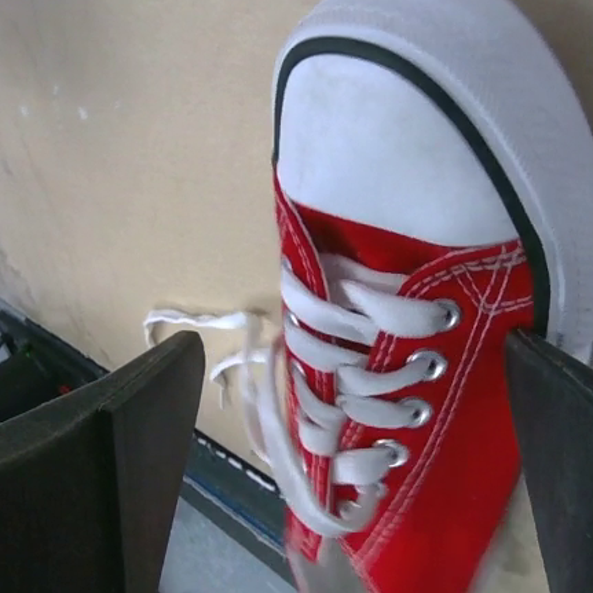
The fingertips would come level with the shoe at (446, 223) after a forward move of 0.7 cm.
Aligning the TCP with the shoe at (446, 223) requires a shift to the right.
